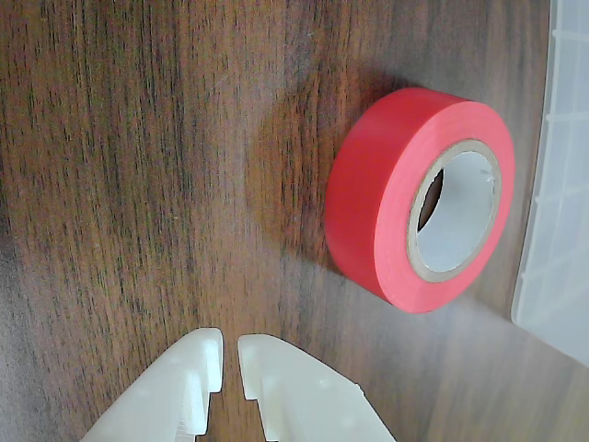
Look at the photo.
Compare the depth of point (29, 91) and point (112, 391); which is closer to the camera?
=> Between point (29, 91) and point (112, 391), the one closer to the camera is point (29, 91).
Which is the more faraway one, point (132, 374) or point (71, 79)?
=> Checking point (132, 374) against point (71, 79), the farther from the camera turns out to be point (132, 374).
What is the direct line distance between point (71, 79) and point (112, 391)?
=> Taking depth into account, point (71, 79) and point (112, 391) are 0.132 m apart.
What distance separates point (29, 91) from point (132, 374)?
=> Point (29, 91) and point (132, 374) are 0.123 m apart.
